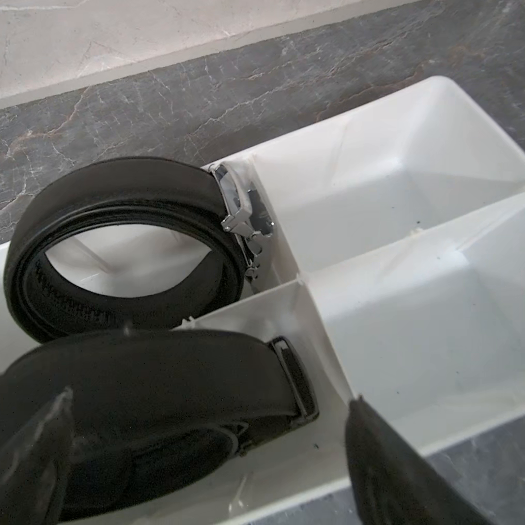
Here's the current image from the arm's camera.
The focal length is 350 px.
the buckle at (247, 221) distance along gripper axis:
9.9 cm
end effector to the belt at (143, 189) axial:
9.2 cm
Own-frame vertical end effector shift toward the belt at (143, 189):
up
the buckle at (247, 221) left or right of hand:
right
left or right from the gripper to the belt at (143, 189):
left
